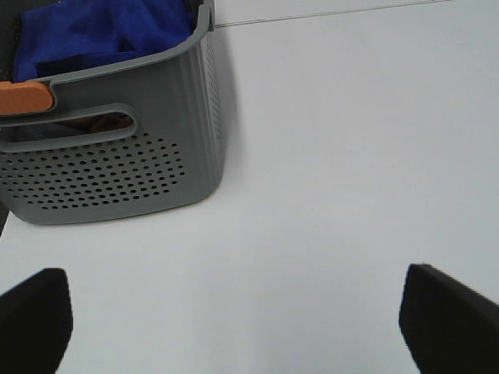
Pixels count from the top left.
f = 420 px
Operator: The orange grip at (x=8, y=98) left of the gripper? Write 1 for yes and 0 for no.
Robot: 1
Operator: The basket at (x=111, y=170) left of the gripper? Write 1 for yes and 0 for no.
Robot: 1
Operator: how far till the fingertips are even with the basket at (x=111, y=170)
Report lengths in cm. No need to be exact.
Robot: Approx. 26 centimeters
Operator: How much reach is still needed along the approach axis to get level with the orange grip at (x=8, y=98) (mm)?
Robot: Approx. 203 millimeters
